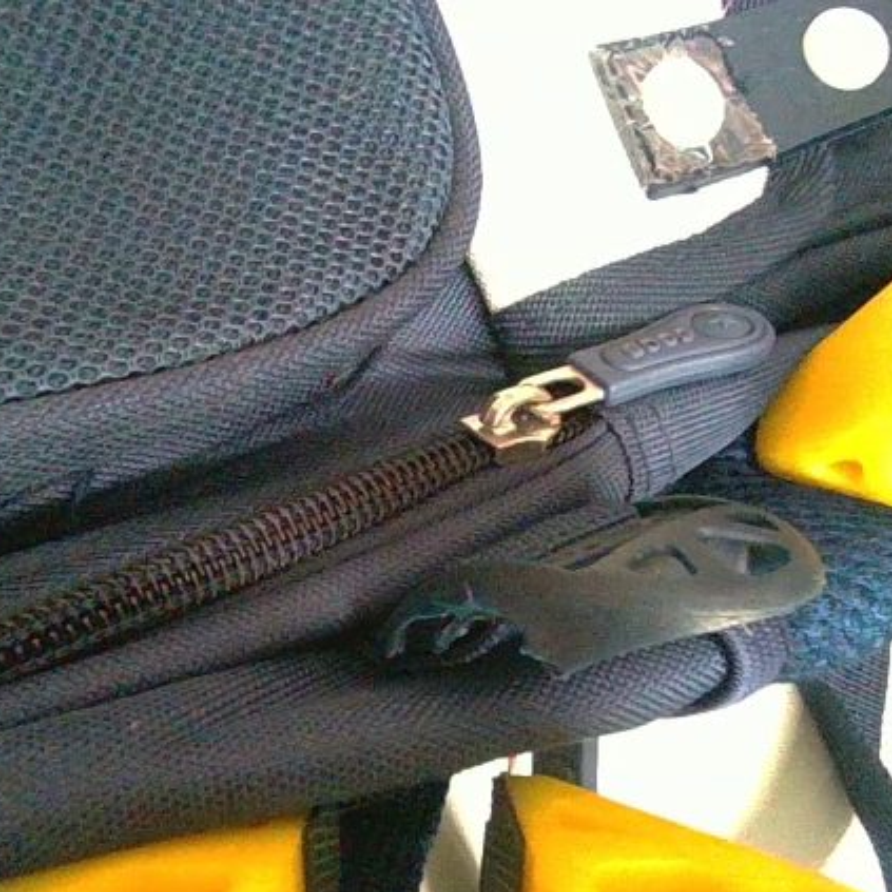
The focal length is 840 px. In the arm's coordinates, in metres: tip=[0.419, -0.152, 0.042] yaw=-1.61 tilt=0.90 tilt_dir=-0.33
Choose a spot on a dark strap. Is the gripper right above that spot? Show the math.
Dark strap: pixel (376, 865)
Going straight down, the gripper lands at: (389, 817)
Error right in the image ≈ 0.000 m
Error up in the image ≈ -0.006 m
Image right, in the arm's axes = (cos(yaw), sin(yaw)) = (cos(-1.61), sin(-1.61)) = (-0.039, -0.999)
Image up, in the arm's axes = (-sin(yaw), cos(yaw)) = (0.999, -0.039)
Move = error right × image right + error up × image up = 0.000 × (-0.039, -0.999) + (-0.006) × (0.999, -0.039) = (-0.006, 0.000) m
Goal = tip + move = (0.419, -0.152) + (-0.006, 0.000) = (0.413, -0.152) m
Length of the move = √((-0.006)² + 0.000²) = 0.006 m
Lined up (within 0.02 m)? 0.006 < 0.02, so yes
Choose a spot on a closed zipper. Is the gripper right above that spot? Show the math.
Closed zipper: pixel (154, 570)
Going straight down, the gripper lands at: (389, 817)
Error right in the image ≈ -0.031 m
Error up in the image ≈ 0.023 m
Image right, in the arm's axes = (cos(yaw), sin(yaw)) = (cos(-1.61), sin(-1.61)) = (-0.039, -0.999)
Image up, in the arm's axes = (-sin(yaw), cos(yaw)) = (0.999, -0.039)
Move = error right × image right + error up × image up = -0.031 × (-0.039, -0.999) + 0.023 × (0.999, -0.039) = (0.024, 0.030) m
Goal = tip + move = (0.419, -0.152) + (0.024, 0.030) = (0.443, -0.122) m
Length of the move = √(0.024² + 0.030²) = 0.038 m
Lined up (within 0.02 m)? 0.038 ≥ 0.02, so no
